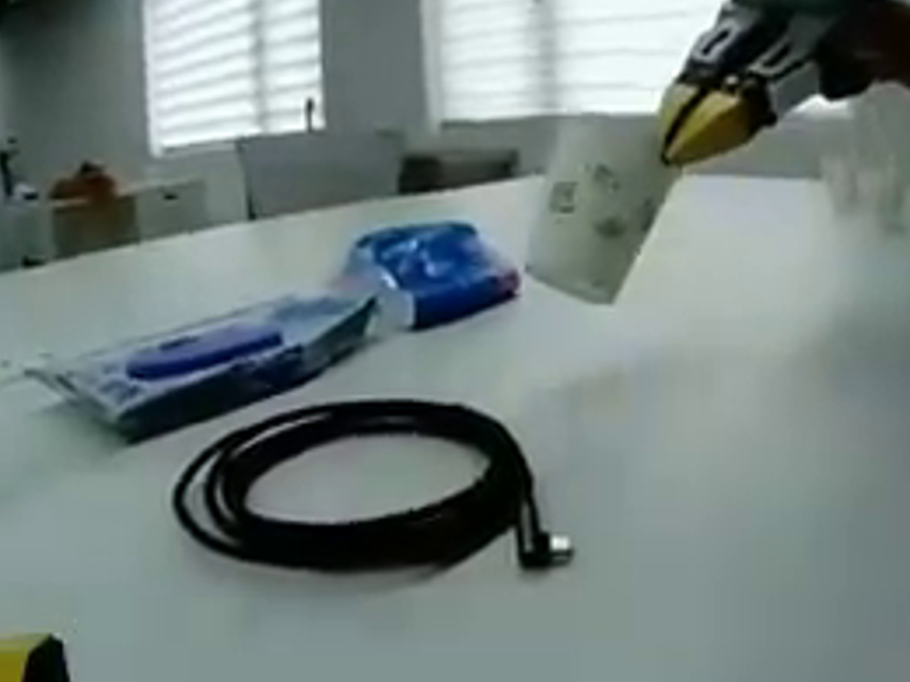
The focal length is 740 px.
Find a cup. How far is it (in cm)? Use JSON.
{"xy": [607, 169], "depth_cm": 36.2}
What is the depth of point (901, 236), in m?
0.837
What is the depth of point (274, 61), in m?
3.553
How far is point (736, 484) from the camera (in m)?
0.275
